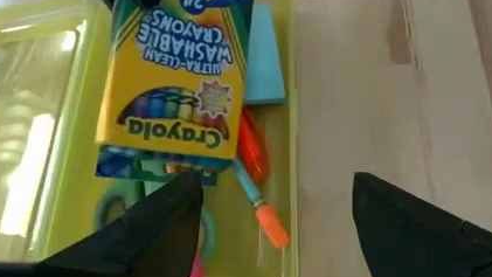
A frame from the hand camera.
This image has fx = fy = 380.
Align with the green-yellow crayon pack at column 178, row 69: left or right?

left

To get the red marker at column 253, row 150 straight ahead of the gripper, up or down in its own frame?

down

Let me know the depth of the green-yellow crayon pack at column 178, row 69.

18.5 centimetres

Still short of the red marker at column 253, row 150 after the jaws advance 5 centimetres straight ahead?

yes

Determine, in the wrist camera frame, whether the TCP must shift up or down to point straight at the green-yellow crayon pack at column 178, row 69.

up

